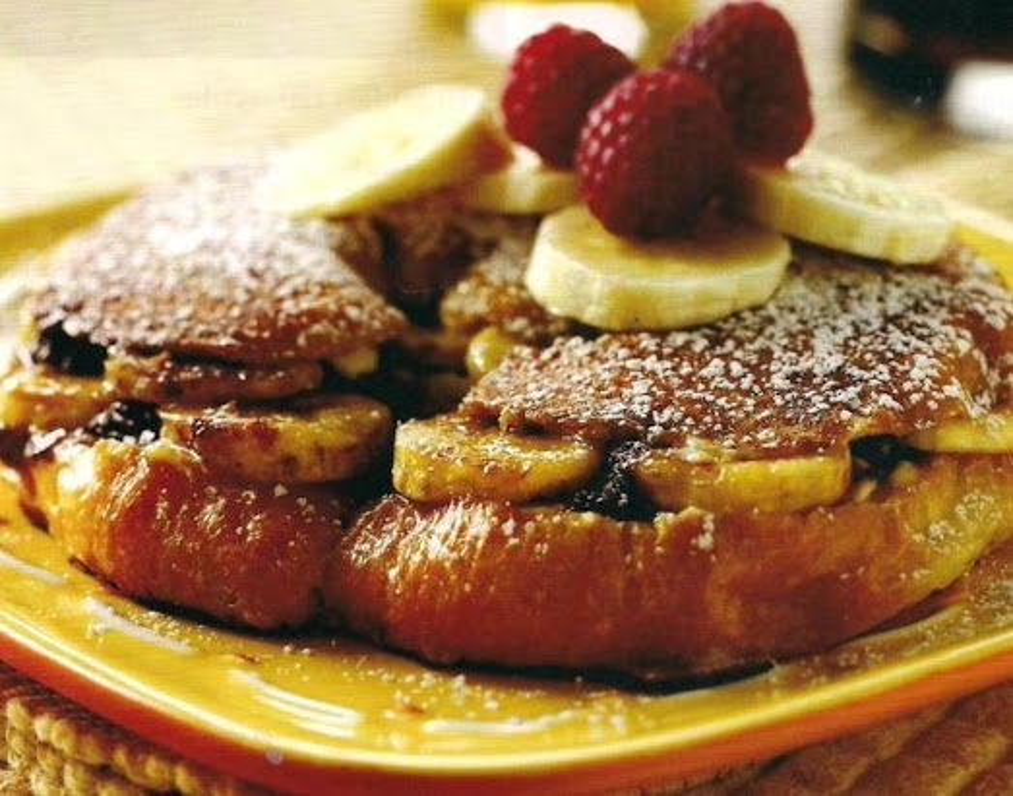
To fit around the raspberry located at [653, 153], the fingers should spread 0.019 meters.
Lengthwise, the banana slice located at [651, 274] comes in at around 0.033 meters.
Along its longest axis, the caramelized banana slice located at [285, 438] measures 0.027 meters.
